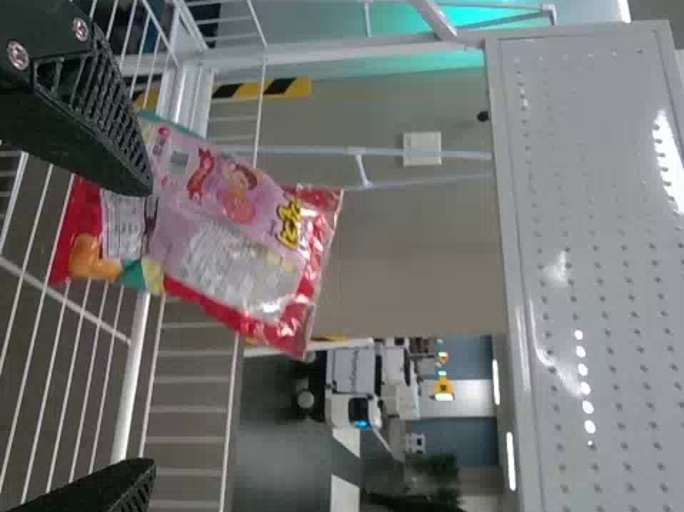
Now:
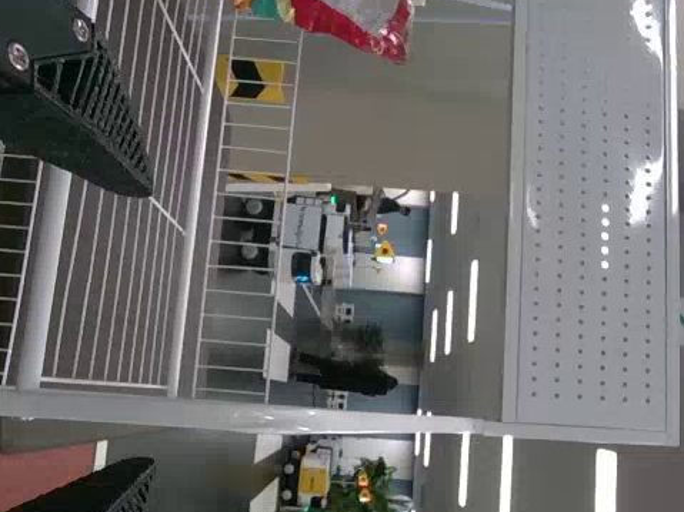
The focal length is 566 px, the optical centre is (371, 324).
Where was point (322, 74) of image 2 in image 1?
[342, 242]
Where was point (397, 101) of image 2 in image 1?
[422, 258]
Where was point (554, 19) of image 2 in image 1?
[547, 205]
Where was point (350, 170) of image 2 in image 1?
[385, 328]
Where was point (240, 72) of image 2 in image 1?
hidden
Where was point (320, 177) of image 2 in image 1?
[360, 334]
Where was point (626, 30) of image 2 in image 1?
[641, 206]
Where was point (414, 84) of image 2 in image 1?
[438, 240]
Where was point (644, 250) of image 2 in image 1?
out of view
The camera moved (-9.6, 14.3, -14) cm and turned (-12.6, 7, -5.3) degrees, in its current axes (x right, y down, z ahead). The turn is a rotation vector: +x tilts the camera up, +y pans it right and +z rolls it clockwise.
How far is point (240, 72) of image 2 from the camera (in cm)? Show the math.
Same point in image 1: hidden, so can't triangulate
Estimated depth ≈ 172.4 cm
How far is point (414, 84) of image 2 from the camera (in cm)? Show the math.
Same point in image 1: (438, 240)
Lens distortion: small
Without the rotation = (438, 240) rotated by (12.6, -7, 5.3) degrees = (384, 111)
Shift in x = 384 - 414 = -30 px
Pixels from centre = 384 - 371 = 13 px
Depth = (focal length * move right - pixels from centre * move ahead) / shift = (566 * (-9.6) - 13 * (-14)) / (-30) = (-5433.6 - (-182)) / (-30) = -5251.6 / (-30) = 175.1 cm
